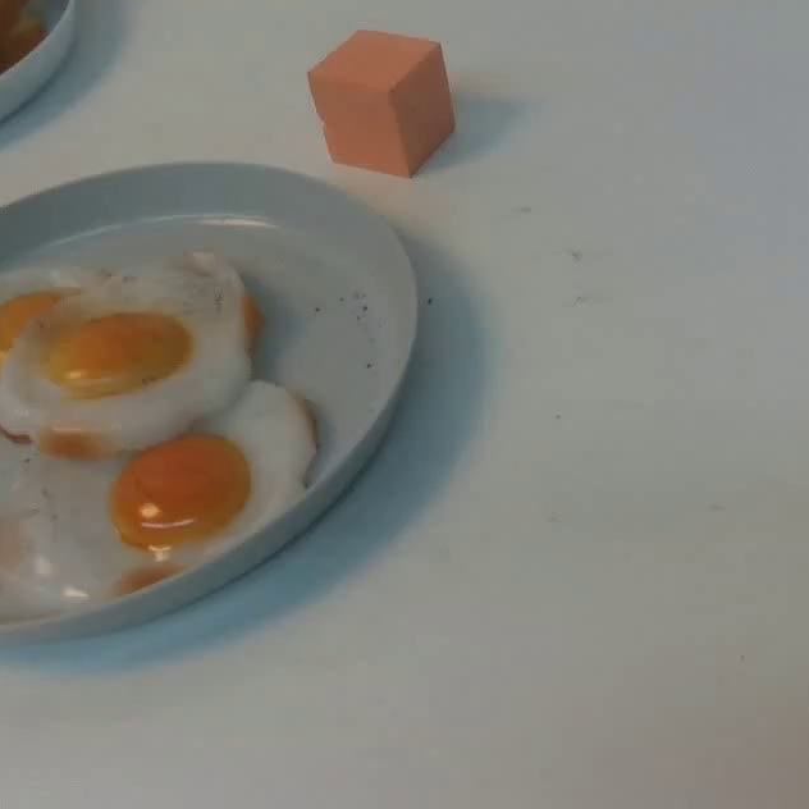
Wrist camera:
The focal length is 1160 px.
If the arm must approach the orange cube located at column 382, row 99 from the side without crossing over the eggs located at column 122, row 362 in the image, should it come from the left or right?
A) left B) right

B

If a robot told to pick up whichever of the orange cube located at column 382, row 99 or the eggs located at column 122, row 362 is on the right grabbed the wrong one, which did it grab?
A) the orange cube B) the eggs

B

